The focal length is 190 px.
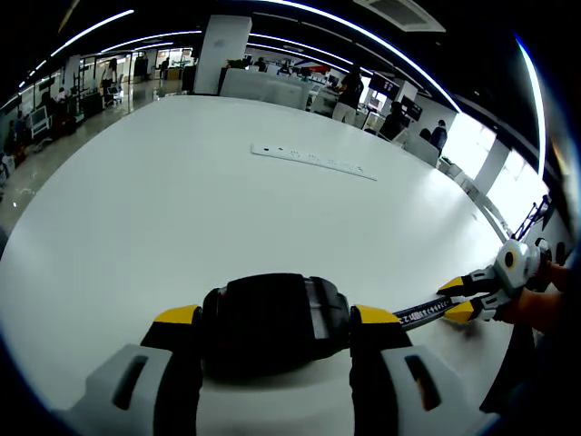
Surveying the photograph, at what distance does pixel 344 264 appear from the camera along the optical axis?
20.7cm

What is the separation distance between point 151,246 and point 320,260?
0.177m

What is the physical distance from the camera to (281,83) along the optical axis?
0.769 meters

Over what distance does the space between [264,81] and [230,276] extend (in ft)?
3.104

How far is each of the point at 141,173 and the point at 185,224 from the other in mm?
139

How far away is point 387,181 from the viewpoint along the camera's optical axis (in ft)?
1.467

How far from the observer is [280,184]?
284mm

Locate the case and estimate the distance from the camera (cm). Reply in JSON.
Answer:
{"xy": [272, 304], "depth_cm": 7.6}

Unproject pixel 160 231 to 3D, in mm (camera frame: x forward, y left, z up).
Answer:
(170, 132, -10)

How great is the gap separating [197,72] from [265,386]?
16.770 ft

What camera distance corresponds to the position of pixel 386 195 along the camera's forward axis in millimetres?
375

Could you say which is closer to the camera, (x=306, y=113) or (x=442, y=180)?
(x=306, y=113)

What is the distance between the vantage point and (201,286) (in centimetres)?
14.6

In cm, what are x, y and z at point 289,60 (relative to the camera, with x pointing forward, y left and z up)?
(452.1, -8.1, 514.4)

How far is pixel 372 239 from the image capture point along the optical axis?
254 mm

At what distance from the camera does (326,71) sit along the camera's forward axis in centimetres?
466.7

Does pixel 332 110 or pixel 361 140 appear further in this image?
pixel 332 110

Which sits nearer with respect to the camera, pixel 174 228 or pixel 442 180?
pixel 174 228
